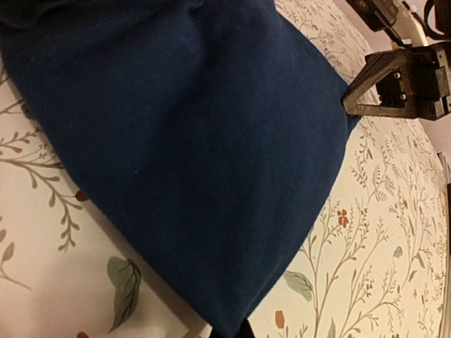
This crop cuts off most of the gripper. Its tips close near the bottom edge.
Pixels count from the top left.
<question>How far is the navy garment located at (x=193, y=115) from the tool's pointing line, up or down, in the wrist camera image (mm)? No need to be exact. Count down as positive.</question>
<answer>-66</answer>
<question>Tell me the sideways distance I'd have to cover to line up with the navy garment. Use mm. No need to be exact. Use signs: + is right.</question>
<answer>-18</answer>
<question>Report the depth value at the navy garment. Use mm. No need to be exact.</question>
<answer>122</answer>
